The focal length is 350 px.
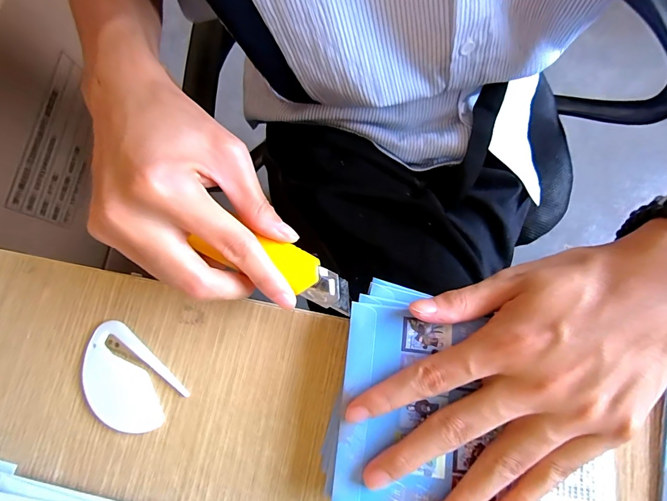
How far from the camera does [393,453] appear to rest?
6.98 inches

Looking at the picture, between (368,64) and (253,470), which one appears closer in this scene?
(253,470)

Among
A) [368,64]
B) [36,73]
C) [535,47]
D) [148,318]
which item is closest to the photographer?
[148,318]

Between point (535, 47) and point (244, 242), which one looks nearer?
point (244, 242)

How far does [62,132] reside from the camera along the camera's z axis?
21.03 inches

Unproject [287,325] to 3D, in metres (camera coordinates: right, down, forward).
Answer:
(-0.030, 0.048, 0.222)

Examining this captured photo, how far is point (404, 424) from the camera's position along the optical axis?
0.613 ft

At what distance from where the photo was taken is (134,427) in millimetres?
211

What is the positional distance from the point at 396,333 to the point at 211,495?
144 millimetres

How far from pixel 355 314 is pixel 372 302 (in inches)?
0.49

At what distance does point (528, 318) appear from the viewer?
17.2cm

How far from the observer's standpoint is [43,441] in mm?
212

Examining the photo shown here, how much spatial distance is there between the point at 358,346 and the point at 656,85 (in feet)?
4.479

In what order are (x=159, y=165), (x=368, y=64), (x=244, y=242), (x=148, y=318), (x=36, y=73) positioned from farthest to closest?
(x=36, y=73)
(x=368, y=64)
(x=148, y=318)
(x=244, y=242)
(x=159, y=165)

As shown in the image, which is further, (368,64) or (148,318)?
(368,64)

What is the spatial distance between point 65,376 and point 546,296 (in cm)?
28.7

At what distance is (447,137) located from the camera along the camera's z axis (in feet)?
1.192

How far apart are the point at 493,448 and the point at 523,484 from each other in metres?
0.020

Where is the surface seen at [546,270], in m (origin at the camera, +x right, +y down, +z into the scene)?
(0.114, 0.011, 0.184)

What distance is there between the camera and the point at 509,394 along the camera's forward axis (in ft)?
0.549

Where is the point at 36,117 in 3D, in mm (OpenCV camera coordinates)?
(-425, -191, 496)

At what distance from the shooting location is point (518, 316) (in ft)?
0.575

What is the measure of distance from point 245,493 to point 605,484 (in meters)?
0.194
